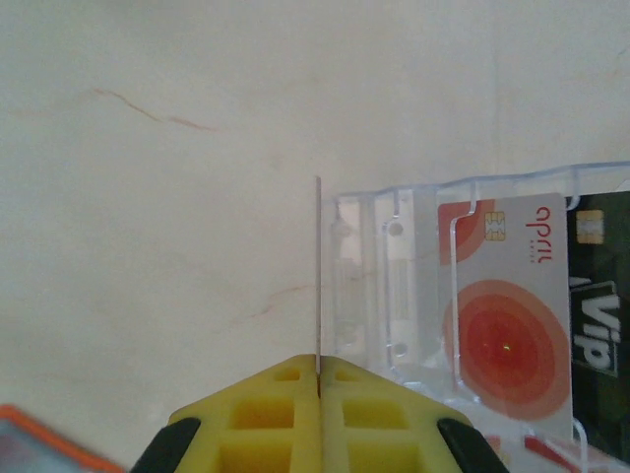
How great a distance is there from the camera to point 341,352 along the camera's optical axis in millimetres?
221

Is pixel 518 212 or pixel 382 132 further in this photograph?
pixel 382 132

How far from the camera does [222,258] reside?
0.220 m

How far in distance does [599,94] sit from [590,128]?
0.79 inches

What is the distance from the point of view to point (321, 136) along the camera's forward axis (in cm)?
21.8

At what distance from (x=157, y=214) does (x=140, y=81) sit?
7.6cm

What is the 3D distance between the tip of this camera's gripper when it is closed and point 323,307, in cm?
12.6

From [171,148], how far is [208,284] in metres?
0.080

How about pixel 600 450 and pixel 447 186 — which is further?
pixel 447 186

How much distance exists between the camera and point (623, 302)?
4.69 inches

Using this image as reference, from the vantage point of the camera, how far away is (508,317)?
150 millimetres

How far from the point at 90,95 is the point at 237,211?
107 mm

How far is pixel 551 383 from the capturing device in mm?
139

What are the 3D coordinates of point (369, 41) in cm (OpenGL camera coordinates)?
(3.2, 11.0, -21.7)

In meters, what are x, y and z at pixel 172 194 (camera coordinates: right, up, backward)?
(-0.080, 0.024, -0.219)

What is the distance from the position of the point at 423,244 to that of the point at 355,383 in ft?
0.500

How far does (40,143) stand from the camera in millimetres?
218

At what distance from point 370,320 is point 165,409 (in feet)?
0.423

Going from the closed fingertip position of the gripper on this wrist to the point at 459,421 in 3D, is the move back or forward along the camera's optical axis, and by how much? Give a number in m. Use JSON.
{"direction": "back", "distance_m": 0.030}

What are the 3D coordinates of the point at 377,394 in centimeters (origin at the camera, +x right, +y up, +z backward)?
(1.2, -3.0, -7.2)

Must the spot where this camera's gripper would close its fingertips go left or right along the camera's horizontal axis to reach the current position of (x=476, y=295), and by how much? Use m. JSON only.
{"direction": "right", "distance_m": 0.068}

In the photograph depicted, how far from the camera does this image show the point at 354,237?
21.9 cm

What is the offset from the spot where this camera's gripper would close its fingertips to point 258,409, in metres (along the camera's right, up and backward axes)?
(-0.012, 0.001, 0.021)

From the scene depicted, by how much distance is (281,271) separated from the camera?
8.66 inches

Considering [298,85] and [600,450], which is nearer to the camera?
[600,450]
